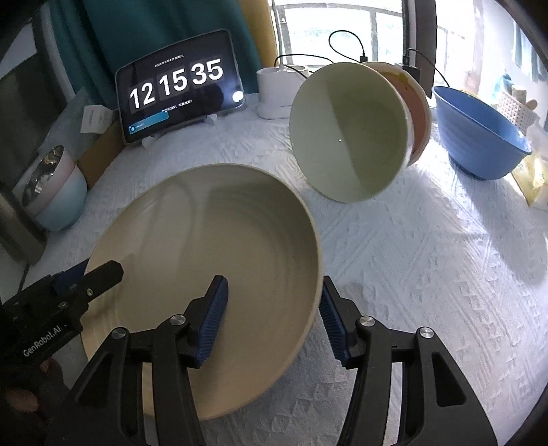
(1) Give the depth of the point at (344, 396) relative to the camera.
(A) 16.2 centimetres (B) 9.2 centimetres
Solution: B
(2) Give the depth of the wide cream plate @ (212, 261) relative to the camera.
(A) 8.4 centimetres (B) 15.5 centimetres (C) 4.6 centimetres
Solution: B
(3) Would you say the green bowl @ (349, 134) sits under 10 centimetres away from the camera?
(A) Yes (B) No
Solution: B
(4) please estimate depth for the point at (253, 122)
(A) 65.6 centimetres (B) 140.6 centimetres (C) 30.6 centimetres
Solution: C
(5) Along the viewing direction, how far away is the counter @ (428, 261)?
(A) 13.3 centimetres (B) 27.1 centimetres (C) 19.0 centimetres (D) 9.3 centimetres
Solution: A
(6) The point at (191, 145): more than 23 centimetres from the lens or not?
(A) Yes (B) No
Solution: A
